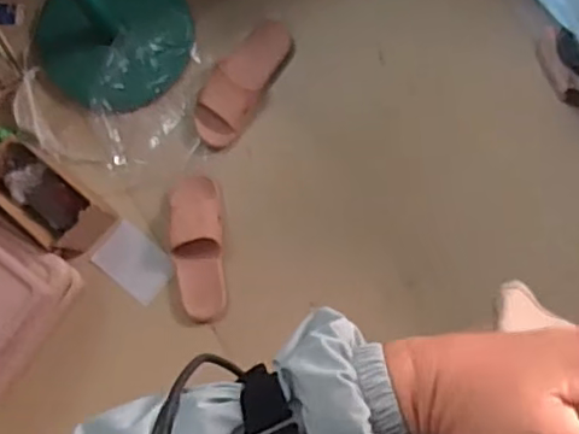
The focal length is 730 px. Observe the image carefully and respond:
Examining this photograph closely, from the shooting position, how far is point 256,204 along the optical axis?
4.358 ft

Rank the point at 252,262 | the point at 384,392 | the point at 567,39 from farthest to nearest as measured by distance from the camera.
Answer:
the point at 252,262 > the point at 567,39 > the point at 384,392

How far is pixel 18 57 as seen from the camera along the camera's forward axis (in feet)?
4.67

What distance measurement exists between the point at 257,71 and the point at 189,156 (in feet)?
0.67

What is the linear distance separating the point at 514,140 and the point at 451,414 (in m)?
1.16

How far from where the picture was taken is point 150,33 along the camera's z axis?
1.35 m

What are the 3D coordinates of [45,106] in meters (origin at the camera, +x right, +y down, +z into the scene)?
(-0.455, -0.206, 1.380)

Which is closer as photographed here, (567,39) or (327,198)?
(567,39)

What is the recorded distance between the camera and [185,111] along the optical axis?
1.37m

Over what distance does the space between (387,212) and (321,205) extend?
0.415 ft

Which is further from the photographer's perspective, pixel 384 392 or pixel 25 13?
pixel 25 13

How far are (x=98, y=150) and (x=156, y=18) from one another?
26.6 centimetres

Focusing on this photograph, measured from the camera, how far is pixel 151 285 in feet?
4.58

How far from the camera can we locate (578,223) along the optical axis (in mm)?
1300

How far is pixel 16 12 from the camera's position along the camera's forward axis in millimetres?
1413

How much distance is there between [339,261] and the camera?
4.383 ft

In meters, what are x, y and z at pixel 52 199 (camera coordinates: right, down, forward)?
(-0.392, -0.029, 1.227)

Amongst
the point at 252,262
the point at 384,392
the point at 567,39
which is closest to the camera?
the point at 384,392

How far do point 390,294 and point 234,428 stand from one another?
1025mm

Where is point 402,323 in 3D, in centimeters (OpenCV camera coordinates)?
(20.5, 19.3, 131.6)

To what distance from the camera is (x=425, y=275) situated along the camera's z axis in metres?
1.34

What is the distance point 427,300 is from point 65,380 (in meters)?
0.72

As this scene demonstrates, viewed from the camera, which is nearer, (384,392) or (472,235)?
(384,392)
